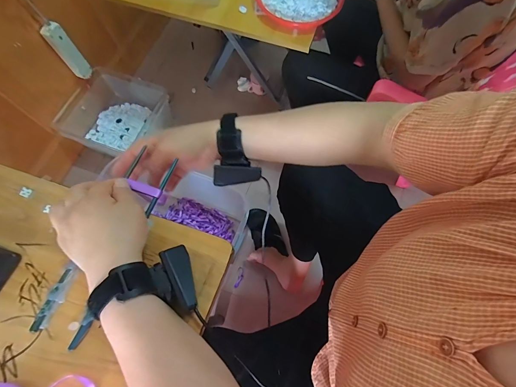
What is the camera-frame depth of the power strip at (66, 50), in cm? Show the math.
Edges: (44, 23), (90, 78)
Physical size parallel to the image plane: about 23.6 cm
Apparent size = sqrt((90 - 44)^2 + (78 - 23)^2) = 72 px
Focal length: about 290 px
Distance = focal length * physical size / apparent size = 290 * 23.6 / 72 = 95.1 cm
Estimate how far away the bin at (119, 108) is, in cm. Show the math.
Edges: (56, 116), (171, 116)
Physical size parallel to the image plane: about 44.3 cm
Apparent size = 171 - 56 = 115 px
Distance = focal length * physical size / apparent size = 290 * 44.3 / 115 = 111.7 cm
